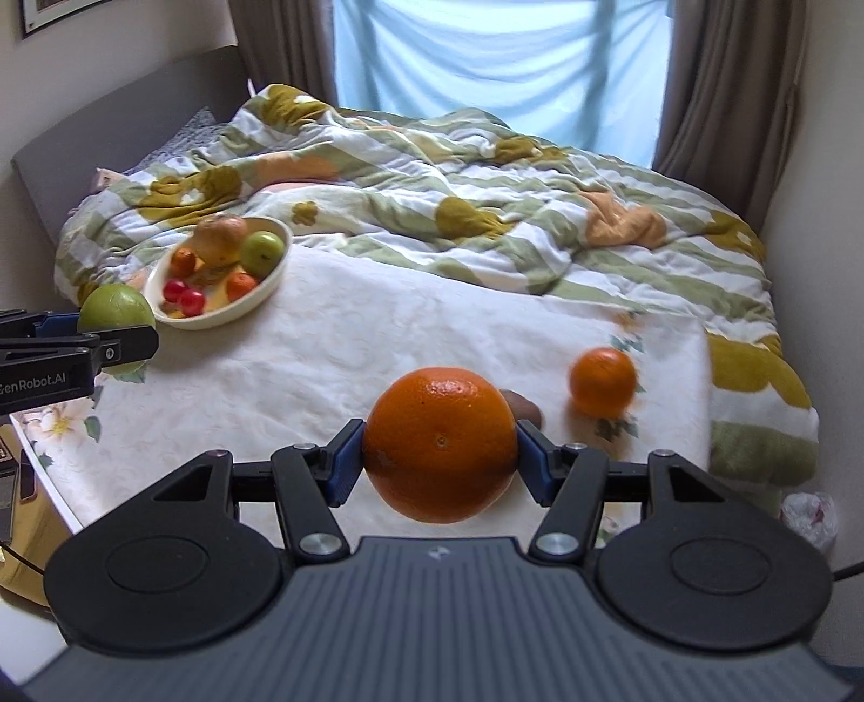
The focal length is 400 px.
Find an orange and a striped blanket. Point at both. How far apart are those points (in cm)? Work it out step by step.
Orange: pixel (439, 437), depth ≈ 11.0 cm
Striped blanket: pixel (553, 203), depth ≈ 78.1 cm
Difference across the image ≈ 38.2 cm
Depth difference = 78.1 − 11.0 = 67.1 cm
Straight-line distance = √(difference across the image² + depth difference²) = √(38.2² + 67.1²) = 77.2 cm
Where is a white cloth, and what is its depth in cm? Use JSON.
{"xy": [274, 378], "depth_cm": 33.7}
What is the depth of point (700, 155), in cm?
100.7
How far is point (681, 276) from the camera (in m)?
0.703
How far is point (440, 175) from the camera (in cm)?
90.6
